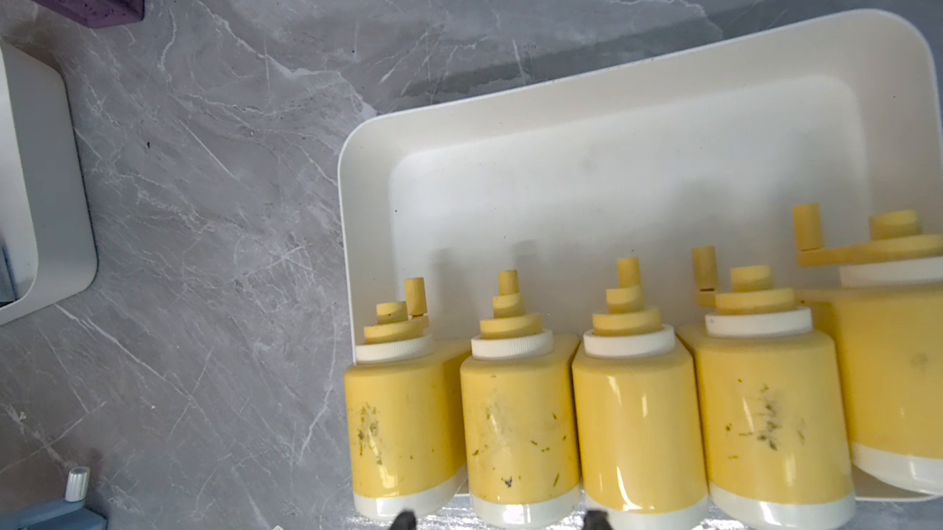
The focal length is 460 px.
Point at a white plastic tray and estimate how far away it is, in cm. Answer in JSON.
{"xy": [662, 155], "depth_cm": 24.4}
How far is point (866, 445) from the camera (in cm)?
15.5
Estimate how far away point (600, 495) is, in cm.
17.3
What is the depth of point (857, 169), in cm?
22.1
